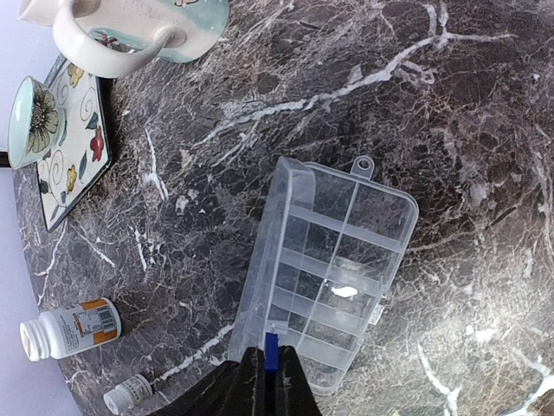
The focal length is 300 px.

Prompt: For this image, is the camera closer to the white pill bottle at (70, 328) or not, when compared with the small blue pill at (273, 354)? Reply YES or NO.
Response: NO

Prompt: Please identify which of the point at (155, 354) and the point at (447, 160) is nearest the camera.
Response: the point at (447, 160)

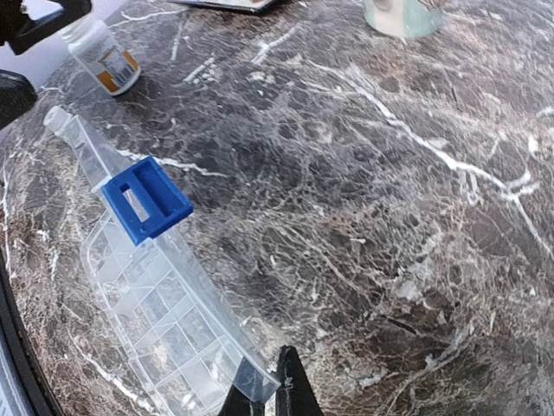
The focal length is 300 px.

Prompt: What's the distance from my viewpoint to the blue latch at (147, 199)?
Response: 80 mm

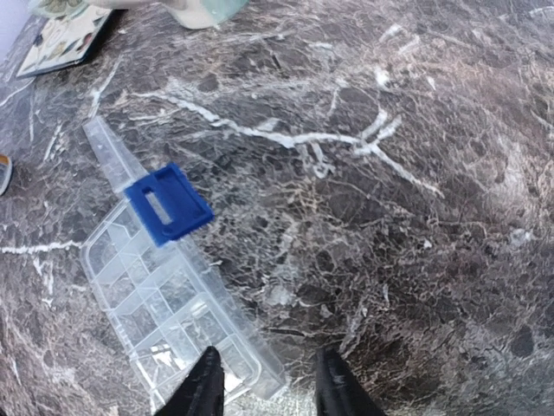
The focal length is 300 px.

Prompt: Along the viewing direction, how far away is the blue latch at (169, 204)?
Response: 90 mm

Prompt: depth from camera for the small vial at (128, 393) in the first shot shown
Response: 240 mm

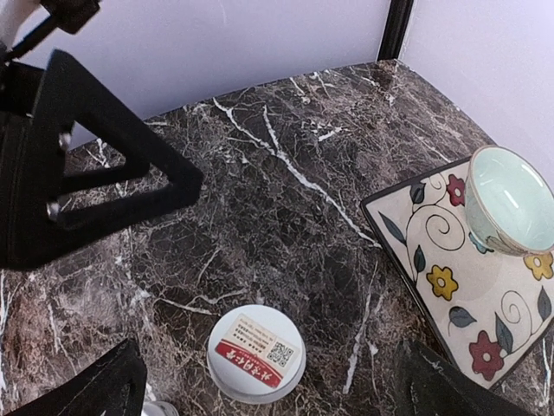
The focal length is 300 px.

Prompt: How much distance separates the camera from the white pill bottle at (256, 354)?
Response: 111 mm

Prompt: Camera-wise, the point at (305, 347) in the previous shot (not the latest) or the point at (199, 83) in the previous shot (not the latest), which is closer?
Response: the point at (305, 347) in the previous shot (not the latest)

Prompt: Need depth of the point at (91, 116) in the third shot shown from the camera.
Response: 224 mm

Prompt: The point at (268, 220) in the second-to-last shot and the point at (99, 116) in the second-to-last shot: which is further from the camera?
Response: the point at (99, 116) in the second-to-last shot

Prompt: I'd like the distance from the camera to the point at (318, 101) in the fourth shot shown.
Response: 375 mm

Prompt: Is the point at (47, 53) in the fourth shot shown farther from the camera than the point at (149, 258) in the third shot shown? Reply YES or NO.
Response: YES

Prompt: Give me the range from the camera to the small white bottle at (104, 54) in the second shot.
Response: 250 mm

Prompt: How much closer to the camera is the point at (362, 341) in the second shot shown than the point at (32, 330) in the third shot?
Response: 54 mm

